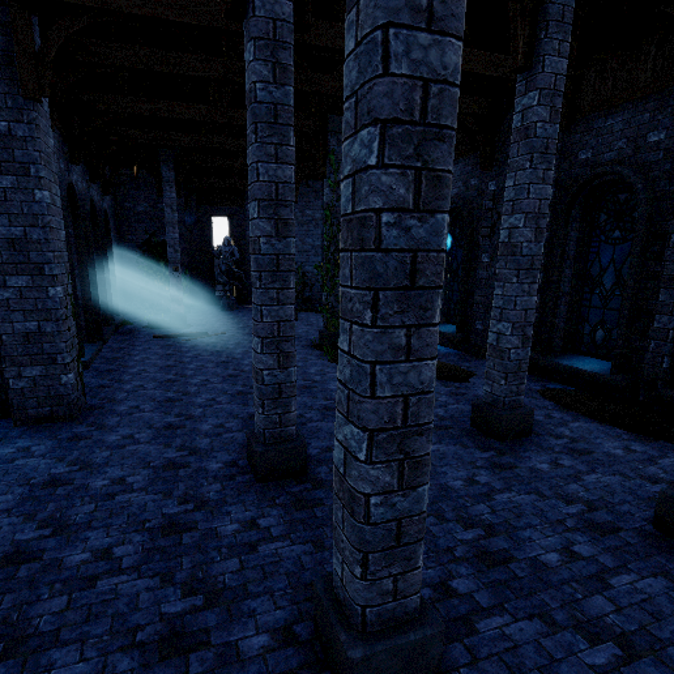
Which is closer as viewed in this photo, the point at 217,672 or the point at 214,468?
the point at 217,672

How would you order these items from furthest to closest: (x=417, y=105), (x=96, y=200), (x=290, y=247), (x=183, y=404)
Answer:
(x=96, y=200), (x=183, y=404), (x=290, y=247), (x=417, y=105)

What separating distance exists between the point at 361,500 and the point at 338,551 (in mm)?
623

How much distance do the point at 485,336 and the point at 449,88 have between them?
11173 millimetres

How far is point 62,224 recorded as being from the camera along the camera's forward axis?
750 centimetres

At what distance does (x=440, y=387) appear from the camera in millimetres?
9867

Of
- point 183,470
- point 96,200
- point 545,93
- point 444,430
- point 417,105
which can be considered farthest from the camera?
point 96,200

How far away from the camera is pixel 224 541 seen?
14.0 feet

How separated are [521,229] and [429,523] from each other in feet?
14.6

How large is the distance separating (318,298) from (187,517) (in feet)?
68.8

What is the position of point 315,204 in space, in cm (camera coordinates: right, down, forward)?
(-131, -745, 2411)

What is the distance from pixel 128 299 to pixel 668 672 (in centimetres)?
2290

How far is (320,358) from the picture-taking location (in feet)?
39.7

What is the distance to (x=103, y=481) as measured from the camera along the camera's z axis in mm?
5342

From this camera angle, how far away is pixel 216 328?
57.4 ft

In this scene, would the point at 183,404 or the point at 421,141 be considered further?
the point at 183,404

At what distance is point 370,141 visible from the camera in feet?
7.14

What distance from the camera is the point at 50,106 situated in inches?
317

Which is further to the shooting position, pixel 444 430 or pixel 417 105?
pixel 444 430

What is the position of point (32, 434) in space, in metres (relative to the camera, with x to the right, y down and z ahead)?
(-5.18, 1.66, 6.72)

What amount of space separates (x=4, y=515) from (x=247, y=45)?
6.02 m

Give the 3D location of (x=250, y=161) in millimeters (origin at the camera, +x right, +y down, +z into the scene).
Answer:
(-1038, -2050, 4976)

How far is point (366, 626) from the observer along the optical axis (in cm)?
267
